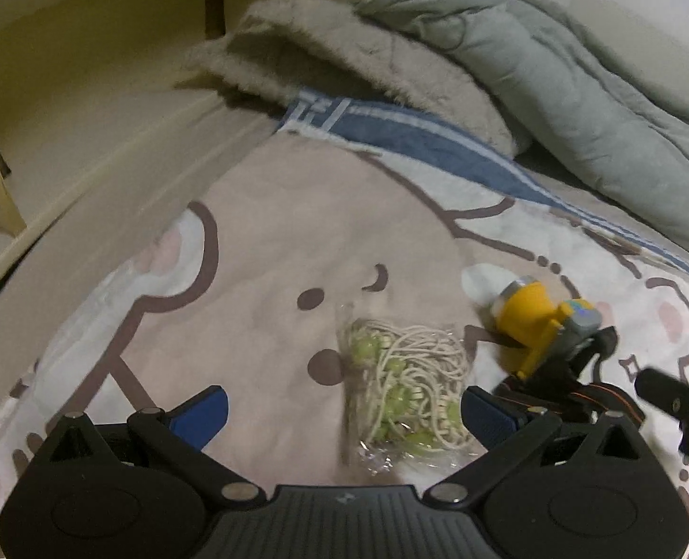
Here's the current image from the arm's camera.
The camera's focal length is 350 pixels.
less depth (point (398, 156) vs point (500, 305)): point (500, 305)
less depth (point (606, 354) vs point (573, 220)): point (606, 354)
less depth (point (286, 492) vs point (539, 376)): point (286, 492)
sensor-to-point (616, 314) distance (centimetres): 26.5
